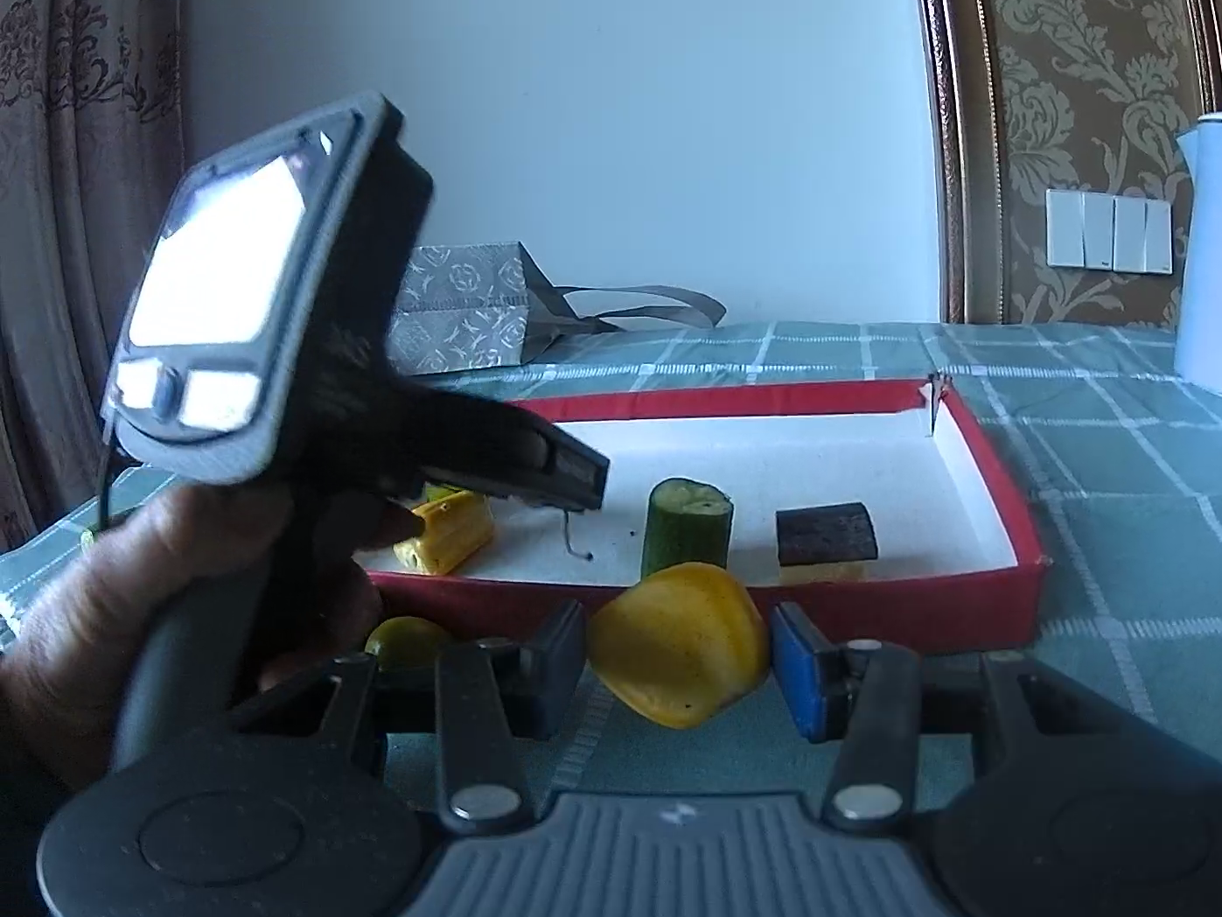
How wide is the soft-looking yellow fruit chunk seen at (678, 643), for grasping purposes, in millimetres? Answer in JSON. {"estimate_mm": 37}
